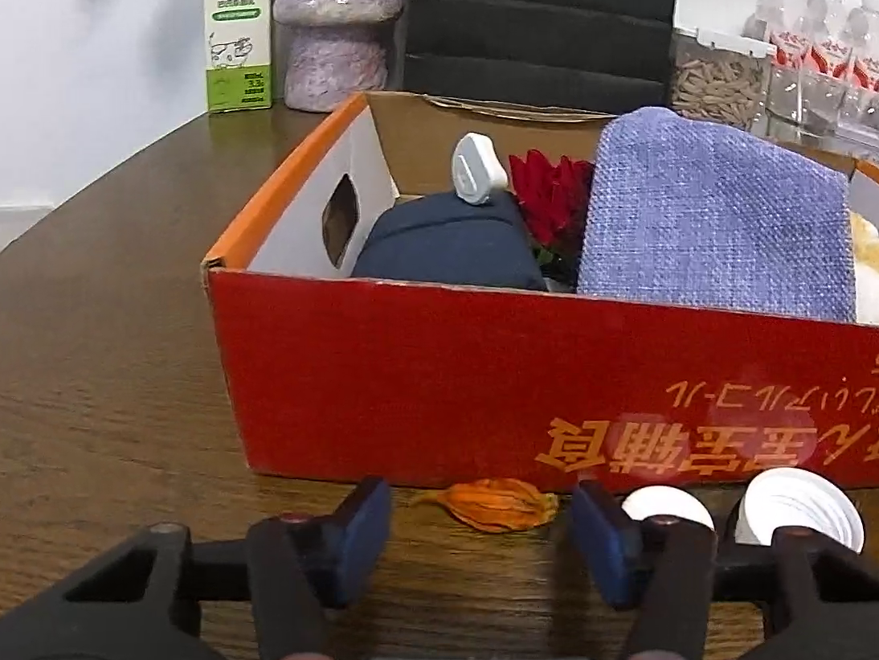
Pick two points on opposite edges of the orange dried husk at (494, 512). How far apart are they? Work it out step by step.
Real size ≈ 1.6 cm
Opposite edges: (494, 478), (494, 534)
Apparent size = 534 − 478 = 56 px
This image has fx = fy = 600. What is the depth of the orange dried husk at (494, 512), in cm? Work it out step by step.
Distance = focal length × real size / apparent size = 600 × 1.6 / 56 = 17.1 cm
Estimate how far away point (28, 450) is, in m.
0.166
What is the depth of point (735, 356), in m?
0.141
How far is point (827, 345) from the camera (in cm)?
13.9
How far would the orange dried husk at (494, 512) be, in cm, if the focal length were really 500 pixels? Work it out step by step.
Distance = focal length × real size / apparent size = 500 × 1.6 / 56 = 14.3 cm
